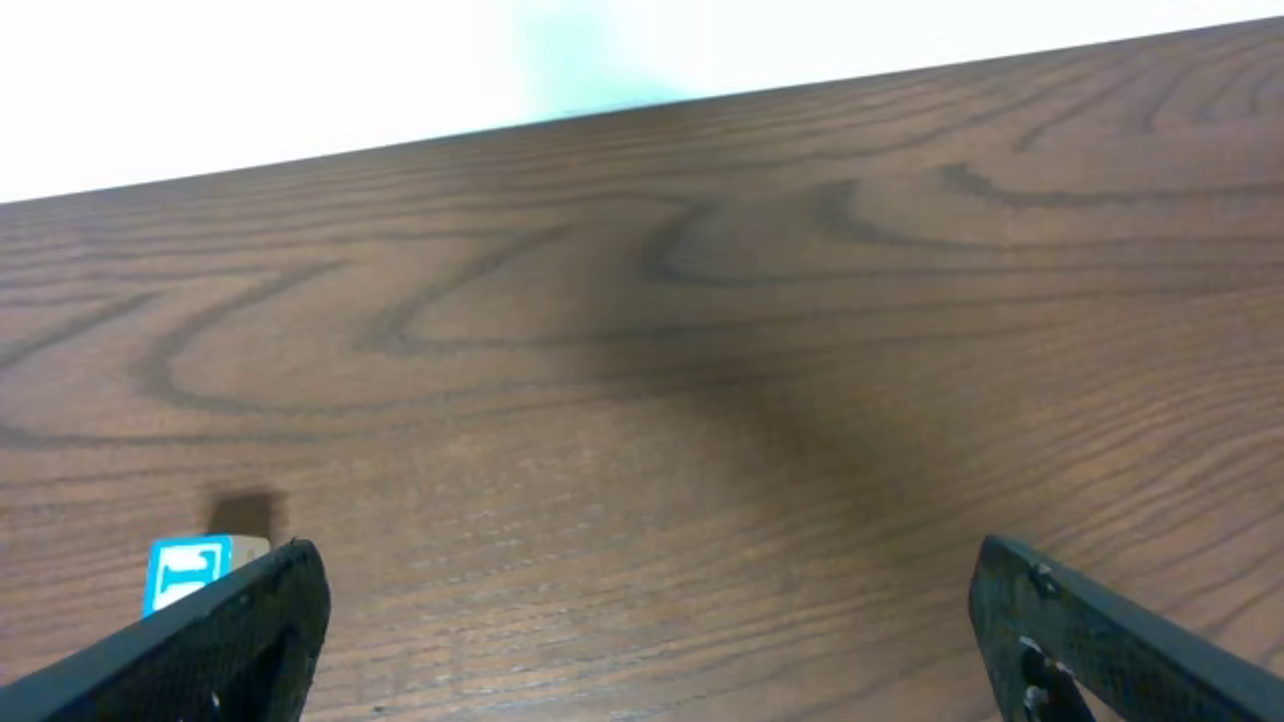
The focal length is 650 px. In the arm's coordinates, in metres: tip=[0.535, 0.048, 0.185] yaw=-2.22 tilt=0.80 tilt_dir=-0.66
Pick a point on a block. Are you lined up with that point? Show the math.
Block: at (193, 560)
Going straight down, the gripper lands at: (631, 605)
Offset right in the image ≈ -0.165 m
Offset up in the image ≈ 0.014 m
Image right, in the arm's axes = (cos(yaw), sin(yaw)) = (cos(-2.22), sin(-2.22)) = (-0.605, -0.797)
Image up, in the arm's axes = (-sin(yaw), cos(yaw)) = (0.797, -0.605)
Move = offset right · image right + offset up · image up = -0.165 · (-0.605, -0.797) + 0.014 · (0.797, -0.605) = (0.111, 0.123) m
Target = tip + move = (0.535, 0.048) + (0.111, 0.123) = (0.646, 0.171) m
Distance to move = √(0.111² + 0.123²) = 0.166 m
Lined up (within 0.02 m)? 0.166 ≥ 0.02, so no
